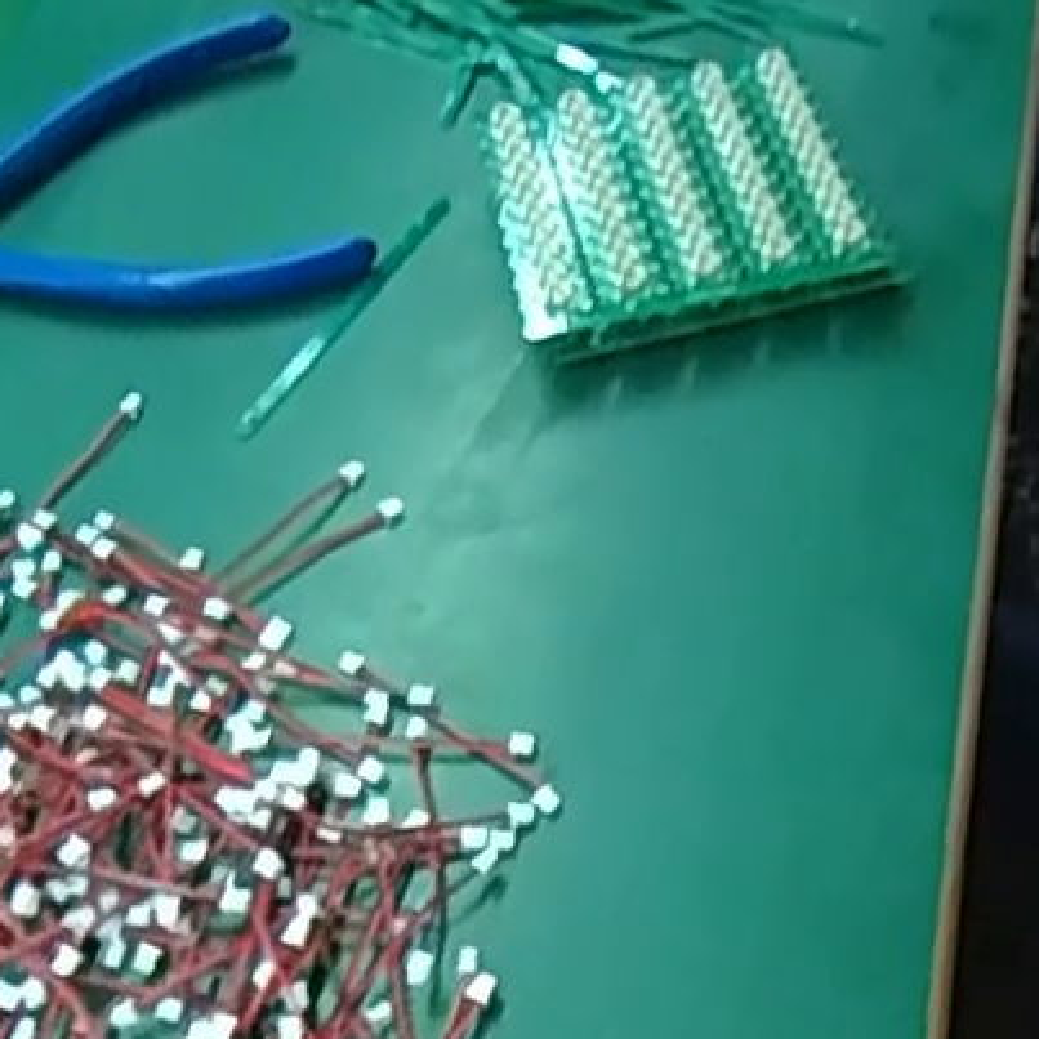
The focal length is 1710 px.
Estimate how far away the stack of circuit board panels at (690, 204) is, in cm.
43.2
